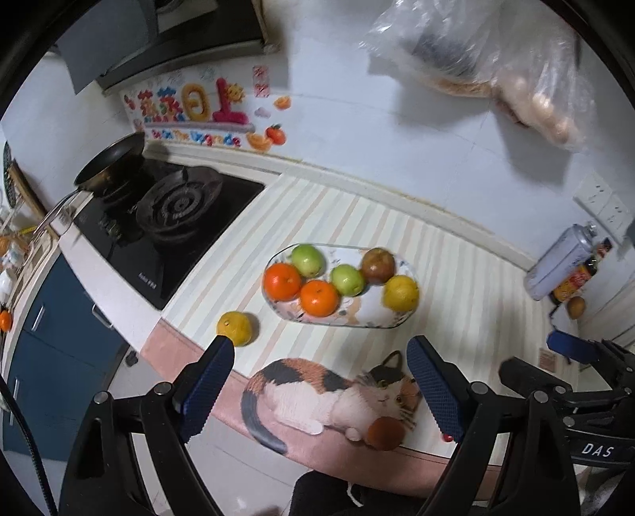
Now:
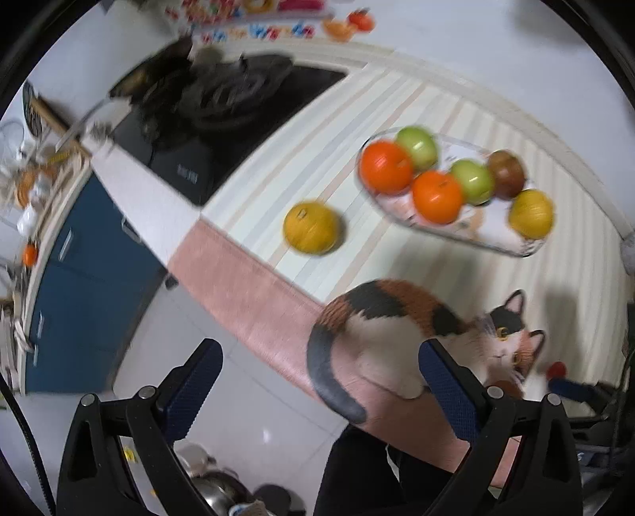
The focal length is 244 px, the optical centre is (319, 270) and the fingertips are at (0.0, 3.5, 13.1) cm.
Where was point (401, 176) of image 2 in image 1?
[291, 287]
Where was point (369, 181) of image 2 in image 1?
[269, 294]
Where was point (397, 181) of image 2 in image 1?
[289, 291]
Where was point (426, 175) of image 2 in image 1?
[309, 284]
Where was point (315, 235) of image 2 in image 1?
[236, 335]
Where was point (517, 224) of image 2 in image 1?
[389, 302]
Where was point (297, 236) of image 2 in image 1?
[225, 336]
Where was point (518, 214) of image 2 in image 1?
[388, 296]
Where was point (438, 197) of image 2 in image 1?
[317, 300]
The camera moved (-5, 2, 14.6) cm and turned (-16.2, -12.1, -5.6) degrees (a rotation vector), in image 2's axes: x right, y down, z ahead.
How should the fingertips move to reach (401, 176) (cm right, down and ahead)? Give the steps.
Match in image 1: (291, 287)
Lens distortion: too large to triangulate
Estimated depth ≈ 24.0 cm
Right of the camera ≈ 8.9 cm
Down from the camera ≈ -10.1 cm
Offset = (right, down, depth) − fingertips = (8.9, -10.1, 24.0) − (0.0, 3.5, 13.1) = (8.9, -13.6, 10.9) cm
If I closed now, would that point be between the fingertips? no
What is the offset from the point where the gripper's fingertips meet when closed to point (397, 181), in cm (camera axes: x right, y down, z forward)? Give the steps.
Match in image 1: (289, 291)
Lens distortion: too large to triangulate
Estimated depth ≈ 24.2 cm
Right of the camera ≈ 8.4 cm
Down from the camera ≈ -9.6 cm
Offset = (right, down, depth) − fingertips = (8.4, -9.6, 24.2) − (0.0, 3.5, 13.1) = (8.4, -13.1, 11.1) cm
If I closed now, would that point be between the fingertips? no
